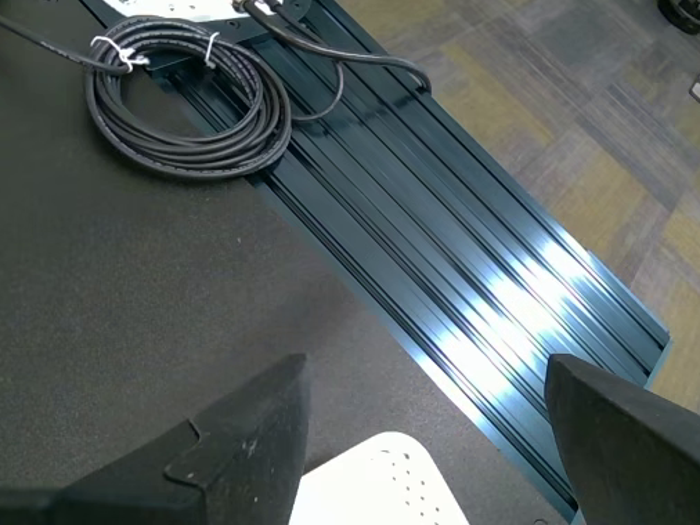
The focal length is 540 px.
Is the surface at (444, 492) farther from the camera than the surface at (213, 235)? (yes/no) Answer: no
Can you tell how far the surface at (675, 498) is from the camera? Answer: approx. 2.5 inches
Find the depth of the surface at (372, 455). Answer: approx. 12.6 inches
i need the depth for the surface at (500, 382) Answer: approx. 17.1 inches
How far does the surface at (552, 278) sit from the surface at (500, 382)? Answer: approx. 5.4 inches
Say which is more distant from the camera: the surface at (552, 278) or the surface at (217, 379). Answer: the surface at (552, 278)
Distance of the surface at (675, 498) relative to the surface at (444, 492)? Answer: approx. 10.5 inches
